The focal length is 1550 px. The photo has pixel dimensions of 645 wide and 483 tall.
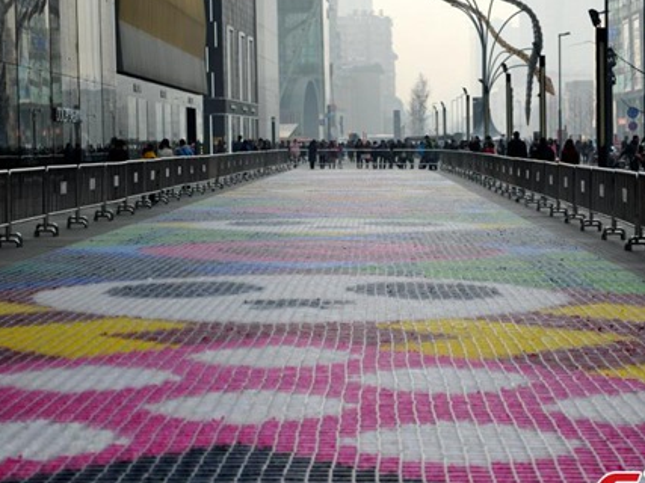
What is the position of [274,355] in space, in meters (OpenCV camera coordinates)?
(-0.35, 0.82, 11.09)

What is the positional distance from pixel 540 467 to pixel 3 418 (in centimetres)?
312

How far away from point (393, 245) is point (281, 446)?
14.7 metres

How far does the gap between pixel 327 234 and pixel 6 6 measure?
18.1 m

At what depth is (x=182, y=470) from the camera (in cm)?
726

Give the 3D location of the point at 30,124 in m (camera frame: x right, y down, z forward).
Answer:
(-7.84, -3.15, 41.78)

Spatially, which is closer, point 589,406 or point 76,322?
point 589,406

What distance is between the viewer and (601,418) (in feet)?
27.8

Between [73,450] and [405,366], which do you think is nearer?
[73,450]

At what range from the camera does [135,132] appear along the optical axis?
208ft

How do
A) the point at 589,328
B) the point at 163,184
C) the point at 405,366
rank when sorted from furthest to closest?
the point at 163,184
the point at 589,328
the point at 405,366

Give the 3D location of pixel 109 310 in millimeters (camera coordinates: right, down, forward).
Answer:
(-1953, 630, 14221)

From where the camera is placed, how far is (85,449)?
7.78 m

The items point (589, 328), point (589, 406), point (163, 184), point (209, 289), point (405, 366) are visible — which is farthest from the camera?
point (163, 184)

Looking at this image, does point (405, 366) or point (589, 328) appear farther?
point (589, 328)

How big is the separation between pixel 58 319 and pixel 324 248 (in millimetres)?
8655

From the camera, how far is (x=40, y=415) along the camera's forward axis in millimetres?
8720

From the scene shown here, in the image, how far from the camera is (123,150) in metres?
36.8

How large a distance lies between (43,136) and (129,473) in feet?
121

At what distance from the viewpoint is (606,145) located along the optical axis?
35.3m

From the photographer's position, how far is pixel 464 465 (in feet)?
24.1

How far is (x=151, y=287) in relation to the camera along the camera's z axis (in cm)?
1634

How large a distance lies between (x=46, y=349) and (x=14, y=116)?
29.3 m
